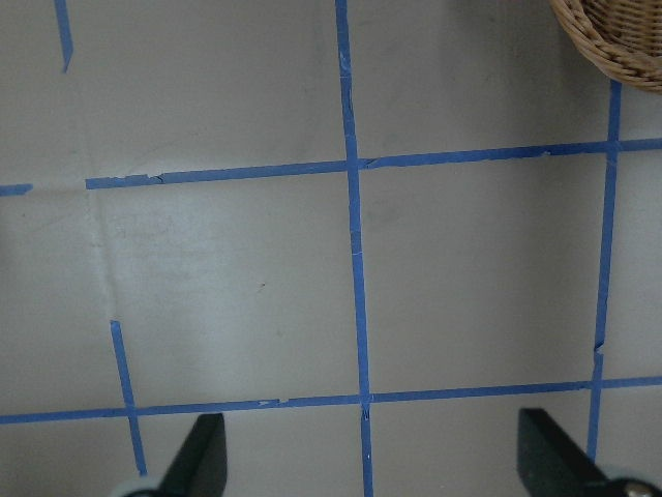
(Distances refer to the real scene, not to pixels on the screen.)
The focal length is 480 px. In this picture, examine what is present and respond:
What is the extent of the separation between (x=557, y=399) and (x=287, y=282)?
301mm

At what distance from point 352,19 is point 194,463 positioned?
0.384 metres

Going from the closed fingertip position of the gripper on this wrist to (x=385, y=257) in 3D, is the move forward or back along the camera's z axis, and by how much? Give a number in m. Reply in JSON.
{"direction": "forward", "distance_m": 0.296}

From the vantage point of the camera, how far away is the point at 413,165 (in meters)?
0.436

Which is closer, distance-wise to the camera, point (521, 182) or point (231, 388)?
point (521, 182)

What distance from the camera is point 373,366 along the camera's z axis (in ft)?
1.584

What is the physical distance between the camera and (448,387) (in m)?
0.488

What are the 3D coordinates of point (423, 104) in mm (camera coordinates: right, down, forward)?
(76, -125, 423)

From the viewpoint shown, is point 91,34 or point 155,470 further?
point 155,470

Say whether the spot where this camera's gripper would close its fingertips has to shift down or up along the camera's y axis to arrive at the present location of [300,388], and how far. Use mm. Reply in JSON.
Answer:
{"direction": "down", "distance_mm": 87}

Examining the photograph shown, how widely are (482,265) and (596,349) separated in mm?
148

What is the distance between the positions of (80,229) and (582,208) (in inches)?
18.59

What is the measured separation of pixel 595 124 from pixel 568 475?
39.3cm

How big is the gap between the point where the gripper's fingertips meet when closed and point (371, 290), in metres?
0.306

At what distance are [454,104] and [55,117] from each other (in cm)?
35.8

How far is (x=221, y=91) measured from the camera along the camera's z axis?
42.2 cm

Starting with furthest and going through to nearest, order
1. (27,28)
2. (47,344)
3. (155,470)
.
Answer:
1. (155,470)
2. (47,344)
3. (27,28)

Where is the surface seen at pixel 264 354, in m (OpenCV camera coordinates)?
(-0.073, 0.110, 0.481)

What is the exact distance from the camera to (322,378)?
487 millimetres

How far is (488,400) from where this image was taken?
1.610ft

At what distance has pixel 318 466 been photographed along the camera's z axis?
511 mm

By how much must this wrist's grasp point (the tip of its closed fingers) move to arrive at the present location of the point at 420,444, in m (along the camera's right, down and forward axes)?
(0.077, 0.150, 0.344)

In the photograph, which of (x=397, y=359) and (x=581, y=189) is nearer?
(x=581, y=189)

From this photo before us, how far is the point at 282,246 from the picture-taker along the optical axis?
45.5 cm

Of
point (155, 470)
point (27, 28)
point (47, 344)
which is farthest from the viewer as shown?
point (155, 470)

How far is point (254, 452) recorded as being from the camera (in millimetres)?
508

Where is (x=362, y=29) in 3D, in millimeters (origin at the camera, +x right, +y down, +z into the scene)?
(22, -185, 409)
